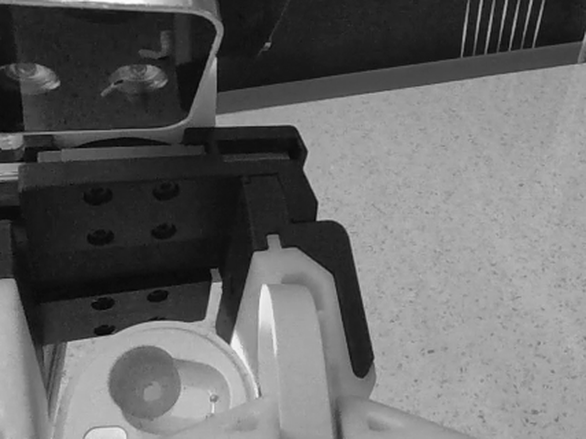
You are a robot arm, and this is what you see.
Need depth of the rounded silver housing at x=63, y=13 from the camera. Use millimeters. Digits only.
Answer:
76
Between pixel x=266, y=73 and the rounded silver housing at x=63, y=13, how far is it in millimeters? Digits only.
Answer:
699
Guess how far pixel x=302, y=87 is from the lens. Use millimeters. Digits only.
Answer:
747
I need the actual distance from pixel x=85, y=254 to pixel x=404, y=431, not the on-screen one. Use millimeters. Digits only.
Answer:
98
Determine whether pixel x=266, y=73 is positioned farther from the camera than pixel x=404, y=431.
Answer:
yes
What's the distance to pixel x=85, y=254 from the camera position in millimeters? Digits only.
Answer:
141
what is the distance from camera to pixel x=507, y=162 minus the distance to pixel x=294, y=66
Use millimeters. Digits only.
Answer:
-163
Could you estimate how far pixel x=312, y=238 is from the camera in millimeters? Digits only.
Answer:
132
